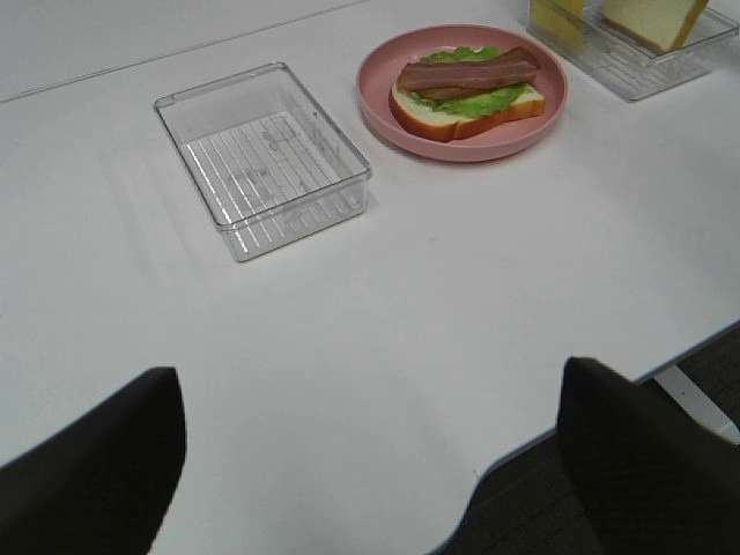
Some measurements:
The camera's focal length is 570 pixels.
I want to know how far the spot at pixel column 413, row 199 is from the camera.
about 50.9 centimeters

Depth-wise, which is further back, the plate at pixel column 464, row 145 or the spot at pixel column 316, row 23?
the spot at pixel column 316, row 23

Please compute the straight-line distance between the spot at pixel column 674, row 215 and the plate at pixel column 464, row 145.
about 19.1 centimeters

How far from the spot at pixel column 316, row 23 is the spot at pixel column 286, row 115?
about 18.8 centimeters

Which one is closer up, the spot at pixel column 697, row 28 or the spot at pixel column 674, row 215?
the spot at pixel column 674, row 215

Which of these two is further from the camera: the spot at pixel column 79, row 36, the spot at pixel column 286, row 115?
the spot at pixel column 79, row 36

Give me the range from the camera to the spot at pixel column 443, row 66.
about 57.1 centimeters

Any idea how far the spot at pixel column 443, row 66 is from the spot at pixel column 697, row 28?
about 29.8 centimeters

